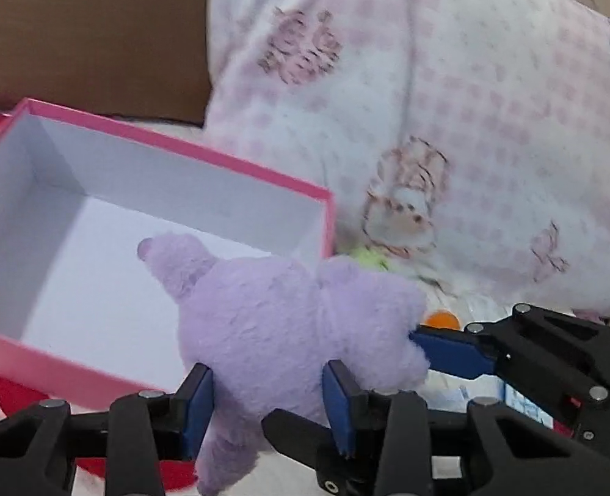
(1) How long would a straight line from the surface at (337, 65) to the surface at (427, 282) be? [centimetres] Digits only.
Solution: 24.0
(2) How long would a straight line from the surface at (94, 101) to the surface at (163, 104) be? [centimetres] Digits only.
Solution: 7.1
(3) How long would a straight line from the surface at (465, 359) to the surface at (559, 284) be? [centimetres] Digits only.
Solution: 31.2
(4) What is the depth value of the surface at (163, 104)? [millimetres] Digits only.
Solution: 422
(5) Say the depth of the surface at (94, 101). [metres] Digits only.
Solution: 0.402
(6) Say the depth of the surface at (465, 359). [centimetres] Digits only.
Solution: 24.5
